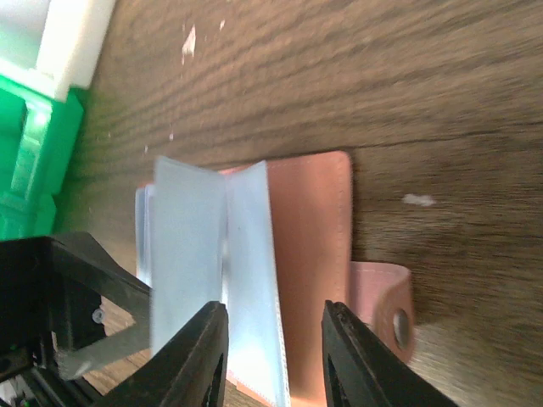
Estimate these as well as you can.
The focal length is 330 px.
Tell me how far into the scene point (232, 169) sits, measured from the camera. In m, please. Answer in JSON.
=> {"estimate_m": 0.171}
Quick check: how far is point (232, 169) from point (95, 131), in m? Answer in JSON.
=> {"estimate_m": 0.197}
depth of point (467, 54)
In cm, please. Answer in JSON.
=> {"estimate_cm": 10.1}
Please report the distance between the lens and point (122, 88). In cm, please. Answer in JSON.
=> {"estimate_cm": 26.6}
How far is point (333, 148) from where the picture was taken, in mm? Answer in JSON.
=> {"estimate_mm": 132}
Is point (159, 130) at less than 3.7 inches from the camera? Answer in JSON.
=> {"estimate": false}
